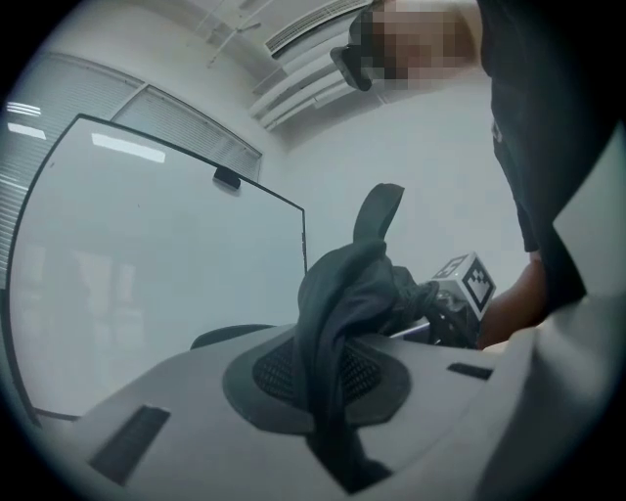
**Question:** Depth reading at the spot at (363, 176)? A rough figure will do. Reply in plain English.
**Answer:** Looks like 98 centimetres.

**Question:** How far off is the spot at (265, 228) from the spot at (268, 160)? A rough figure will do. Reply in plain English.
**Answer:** It comes to 98 centimetres.

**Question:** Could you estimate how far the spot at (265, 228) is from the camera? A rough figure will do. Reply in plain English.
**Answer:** Roughly 68 centimetres.

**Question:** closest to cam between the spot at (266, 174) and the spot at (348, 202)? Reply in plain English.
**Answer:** the spot at (348, 202)

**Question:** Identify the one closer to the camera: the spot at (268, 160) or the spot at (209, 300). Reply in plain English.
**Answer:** The spot at (209, 300) is closest.

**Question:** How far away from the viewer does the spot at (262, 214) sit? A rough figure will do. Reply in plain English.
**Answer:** 68 centimetres or so.

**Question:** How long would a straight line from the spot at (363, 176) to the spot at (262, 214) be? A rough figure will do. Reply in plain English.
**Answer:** ~78 centimetres

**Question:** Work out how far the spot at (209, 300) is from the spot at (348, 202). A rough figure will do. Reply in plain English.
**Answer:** They're about 99 centimetres apart.

